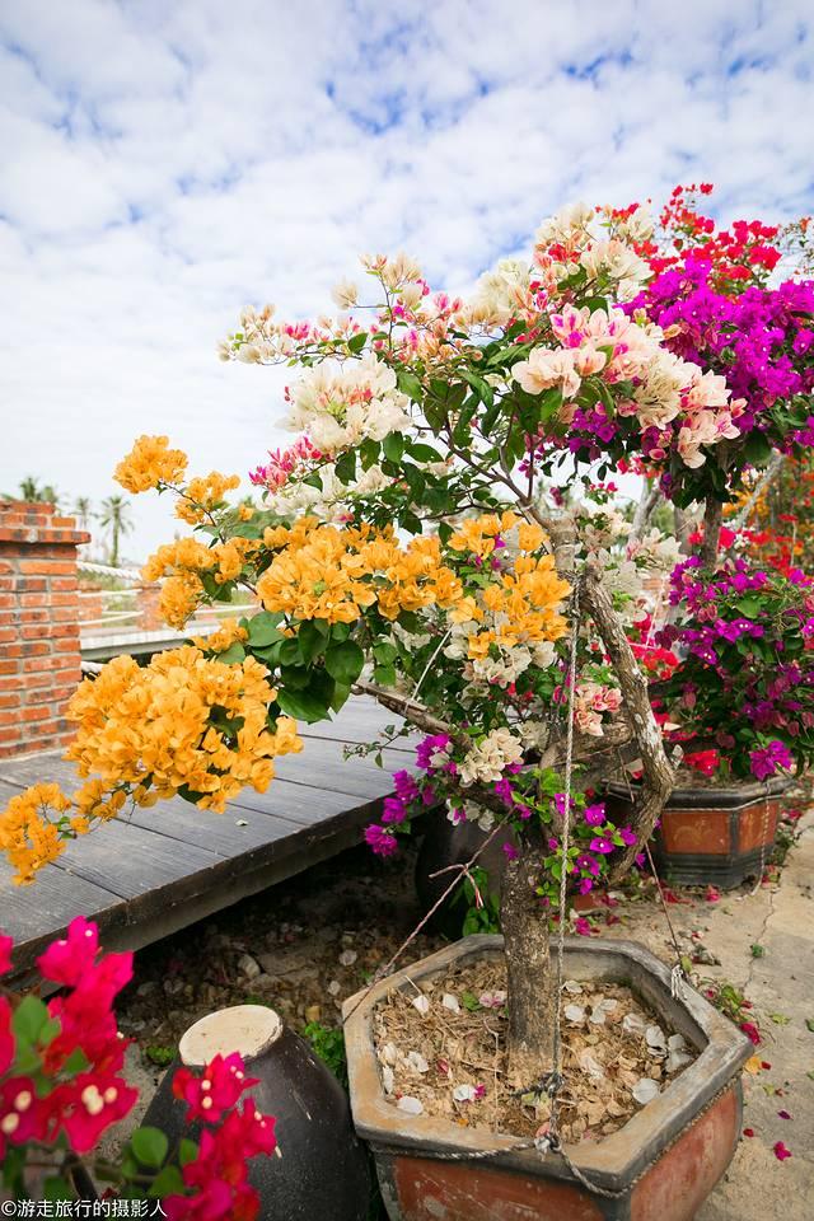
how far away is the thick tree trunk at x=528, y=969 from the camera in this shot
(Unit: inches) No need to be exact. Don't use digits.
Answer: Forty-nine inches.
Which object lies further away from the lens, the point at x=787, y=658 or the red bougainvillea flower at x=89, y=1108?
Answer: The point at x=787, y=658.
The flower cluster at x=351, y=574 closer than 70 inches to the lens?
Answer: Yes.
